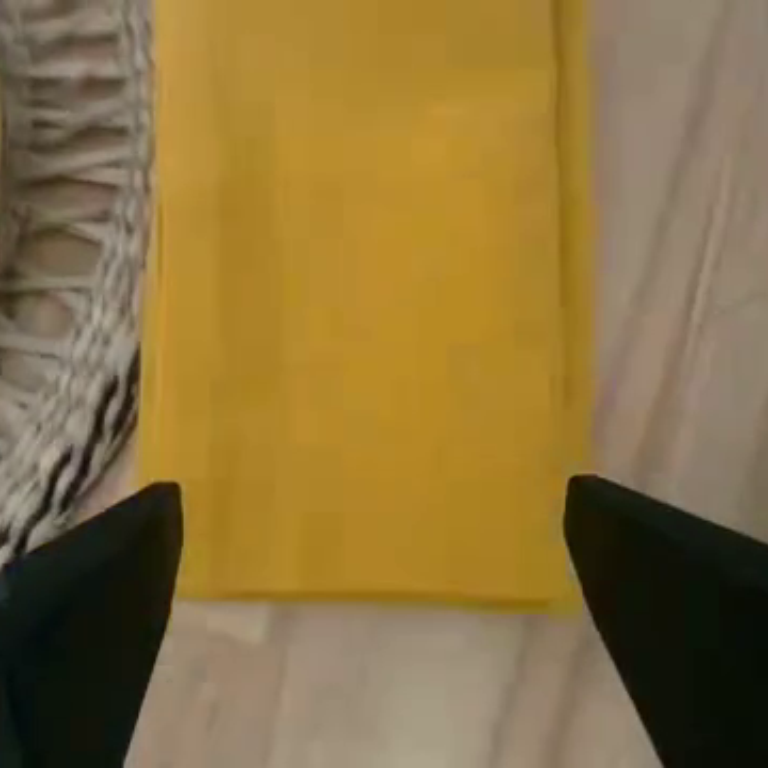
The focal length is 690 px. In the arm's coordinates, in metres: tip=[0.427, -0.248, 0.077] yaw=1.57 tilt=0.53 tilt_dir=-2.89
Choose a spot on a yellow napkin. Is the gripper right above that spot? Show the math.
Yellow napkin: at (363, 427)
Where the gripper would land: (394, 507)
Error right in the image ≈ -0.008 m
Error up in the image ≈ 0.021 m
Image right, in the arm's axes = (cos(yaw), sin(yaw)) = (cos(1.57), sin(1.57)) = (0.001, 1.000)
Image up, in the arm's axes = (-sin(yaw), cos(yaw)) = (-1.000, 0.001)
Move = error right * image right + error up * image up = -0.008 * (0.001, 1.000) + 0.021 * (-1.000, 0.001) = (-0.021, -0.008) m
Target = tip + move = (0.427, -0.248) + (-0.021, -0.008) = (0.406, -0.256) m
Length of the move = sqrt((-0.021)^2 + (-0.008)^2) = 0.022 m
Lined up (within 0.02 m)? 0.022 >= 0.02, so no
